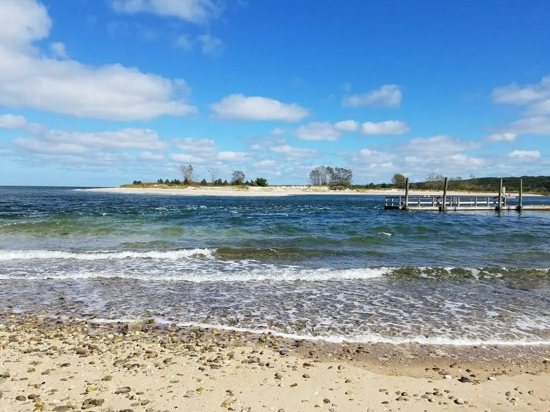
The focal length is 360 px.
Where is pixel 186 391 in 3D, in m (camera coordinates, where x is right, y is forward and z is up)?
(-1.03, 4.16, -2.15)

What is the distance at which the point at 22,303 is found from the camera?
7.61m

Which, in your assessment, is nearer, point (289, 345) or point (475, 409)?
point (475, 409)

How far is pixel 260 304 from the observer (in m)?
7.88

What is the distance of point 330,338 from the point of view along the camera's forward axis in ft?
19.7

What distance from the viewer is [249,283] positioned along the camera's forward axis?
9812 mm

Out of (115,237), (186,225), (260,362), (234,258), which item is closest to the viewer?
(260,362)

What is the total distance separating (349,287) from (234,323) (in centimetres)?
385

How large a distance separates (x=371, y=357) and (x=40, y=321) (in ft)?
19.2

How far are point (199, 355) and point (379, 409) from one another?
100 inches

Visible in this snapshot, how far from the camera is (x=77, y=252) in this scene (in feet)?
45.4

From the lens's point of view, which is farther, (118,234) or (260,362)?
(118,234)

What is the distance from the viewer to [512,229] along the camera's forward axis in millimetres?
23047

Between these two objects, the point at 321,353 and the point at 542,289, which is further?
the point at 542,289

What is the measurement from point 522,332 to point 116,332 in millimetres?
7097

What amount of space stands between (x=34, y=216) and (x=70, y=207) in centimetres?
1232

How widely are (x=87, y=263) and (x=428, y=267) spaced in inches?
444

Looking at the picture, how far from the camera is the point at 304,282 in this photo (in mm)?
10000

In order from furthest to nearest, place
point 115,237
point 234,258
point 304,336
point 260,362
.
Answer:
1. point 115,237
2. point 234,258
3. point 304,336
4. point 260,362

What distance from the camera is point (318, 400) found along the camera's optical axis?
404cm

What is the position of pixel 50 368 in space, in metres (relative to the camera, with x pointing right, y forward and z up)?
(-2.90, 4.62, -2.10)

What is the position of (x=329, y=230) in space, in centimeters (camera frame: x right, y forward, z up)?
(322, 2119, -148)

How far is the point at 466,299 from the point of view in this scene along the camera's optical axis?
8.52 m
